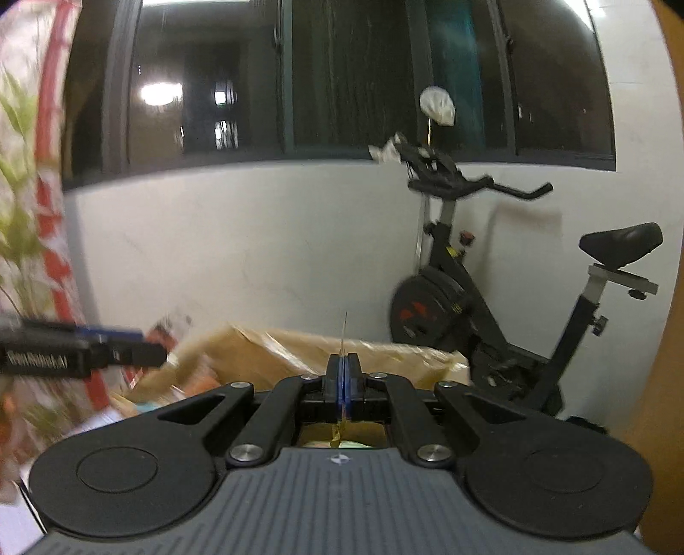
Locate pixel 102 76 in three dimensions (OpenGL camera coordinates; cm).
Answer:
(-96.4, 84.8, -81.3)

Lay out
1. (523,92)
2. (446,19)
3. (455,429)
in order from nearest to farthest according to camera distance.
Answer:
(455,429)
(523,92)
(446,19)

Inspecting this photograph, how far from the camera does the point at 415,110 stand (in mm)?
1489

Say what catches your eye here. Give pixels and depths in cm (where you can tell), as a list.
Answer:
- thin yellow-gold packet [342,342]: 34.1 cm
- red patterned curtain [38,213]
- box [384,354]: 31.6 cm

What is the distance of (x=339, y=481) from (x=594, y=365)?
116.7 cm

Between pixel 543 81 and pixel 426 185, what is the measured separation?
29.99 inches

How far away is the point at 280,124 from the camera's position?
122.3cm

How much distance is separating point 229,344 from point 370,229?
1068 mm

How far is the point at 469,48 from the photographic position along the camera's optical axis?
1.205m

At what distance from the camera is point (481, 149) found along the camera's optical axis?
1.260m

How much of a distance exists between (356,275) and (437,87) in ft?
3.600

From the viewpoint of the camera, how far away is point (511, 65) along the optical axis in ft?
3.195

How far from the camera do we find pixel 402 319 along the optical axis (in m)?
1.325

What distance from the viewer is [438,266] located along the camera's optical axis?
1114 millimetres

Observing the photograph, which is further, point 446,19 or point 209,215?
point 446,19

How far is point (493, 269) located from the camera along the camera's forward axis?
1.185 metres

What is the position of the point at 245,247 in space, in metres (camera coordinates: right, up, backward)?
(-0.346, 0.137, -1.138)

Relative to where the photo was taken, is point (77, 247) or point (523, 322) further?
point (523, 322)
